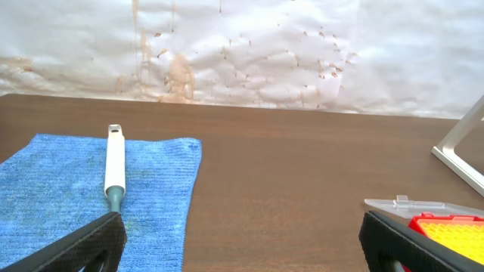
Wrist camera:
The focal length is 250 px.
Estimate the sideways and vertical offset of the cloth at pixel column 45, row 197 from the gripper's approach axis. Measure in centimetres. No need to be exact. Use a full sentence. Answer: Aligning the claw with the cloth at pixel column 45, row 197 in the gripper's own frame takes 26 cm left and 14 cm down.
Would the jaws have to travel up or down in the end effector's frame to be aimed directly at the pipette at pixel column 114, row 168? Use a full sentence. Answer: In gripper coordinates, pointing straight at the pipette at pixel column 114, row 168 requires the gripper to move down.
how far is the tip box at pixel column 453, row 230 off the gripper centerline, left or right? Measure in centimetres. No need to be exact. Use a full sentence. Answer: Measured left/right from the fingertips, the tip box at pixel column 453, row 230 sits 22 cm right.
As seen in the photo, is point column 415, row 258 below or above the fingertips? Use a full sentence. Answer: In the photo, point column 415, row 258 is below the fingertips.
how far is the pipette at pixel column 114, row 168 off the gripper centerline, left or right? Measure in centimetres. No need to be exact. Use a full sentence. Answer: Measured left/right from the fingertips, the pipette at pixel column 114, row 168 sits 18 cm left.
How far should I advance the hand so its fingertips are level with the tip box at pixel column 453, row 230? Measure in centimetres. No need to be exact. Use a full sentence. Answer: Along the tool axis, the tip box at pixel column 453, row 230 sits beyond the tool tip by 13 cm.
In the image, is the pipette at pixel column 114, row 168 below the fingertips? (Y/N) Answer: N.
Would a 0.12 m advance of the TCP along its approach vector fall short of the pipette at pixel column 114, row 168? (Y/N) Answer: Y.
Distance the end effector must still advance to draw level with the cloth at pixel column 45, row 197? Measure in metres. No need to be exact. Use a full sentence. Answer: The fingertips would draw level with the cloth at pixel column 45, row 197 after a forward move of 0.16 m.
